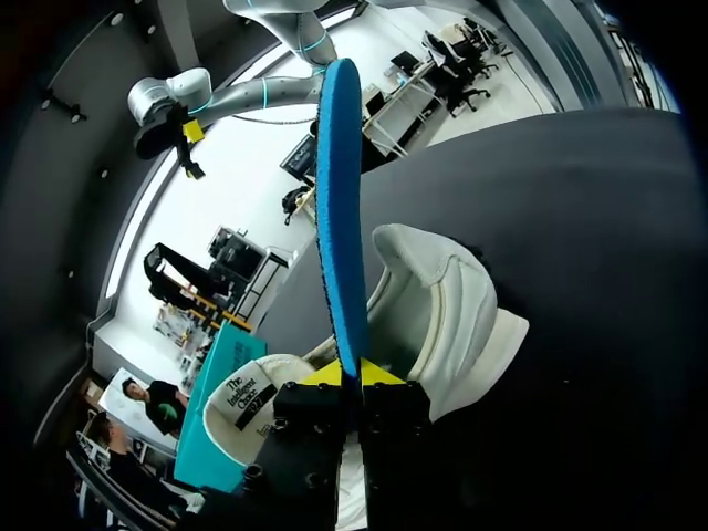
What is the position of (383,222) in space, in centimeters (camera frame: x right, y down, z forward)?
(6.0, -9.3, 44.3)

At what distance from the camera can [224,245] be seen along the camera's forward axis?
234.6 centimetres

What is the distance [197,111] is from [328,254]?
25.03 inches

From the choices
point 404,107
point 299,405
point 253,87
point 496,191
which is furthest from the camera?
point 404,107

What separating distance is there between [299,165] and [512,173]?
291.4cm

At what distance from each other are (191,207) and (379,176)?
110.63 inches

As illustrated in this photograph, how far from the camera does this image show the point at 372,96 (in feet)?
8.125

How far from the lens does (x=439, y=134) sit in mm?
2462

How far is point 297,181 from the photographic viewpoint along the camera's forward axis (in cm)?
285.5

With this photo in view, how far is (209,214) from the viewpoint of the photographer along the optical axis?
98.78 inches

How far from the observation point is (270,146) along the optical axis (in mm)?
2610

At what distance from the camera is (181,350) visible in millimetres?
2601

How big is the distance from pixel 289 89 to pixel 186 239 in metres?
2.801

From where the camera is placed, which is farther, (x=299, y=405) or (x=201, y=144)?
(x=201, y=144)

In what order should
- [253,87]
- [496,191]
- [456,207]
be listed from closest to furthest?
1. [496,191]
2. [456,207]
3. [253,87]

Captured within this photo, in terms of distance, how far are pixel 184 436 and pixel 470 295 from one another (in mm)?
699

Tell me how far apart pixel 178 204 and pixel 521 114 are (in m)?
3.911

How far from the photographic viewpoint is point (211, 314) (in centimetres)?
233.2

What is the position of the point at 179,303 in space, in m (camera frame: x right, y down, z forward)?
(-1.777, 0.337, 1.916)

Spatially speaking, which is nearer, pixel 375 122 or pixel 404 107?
pixel 375 122

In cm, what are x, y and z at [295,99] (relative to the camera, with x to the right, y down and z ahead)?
(-15.1, -46.1, 49.0)

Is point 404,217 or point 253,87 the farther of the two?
point 253,87

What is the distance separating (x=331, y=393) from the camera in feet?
0.265
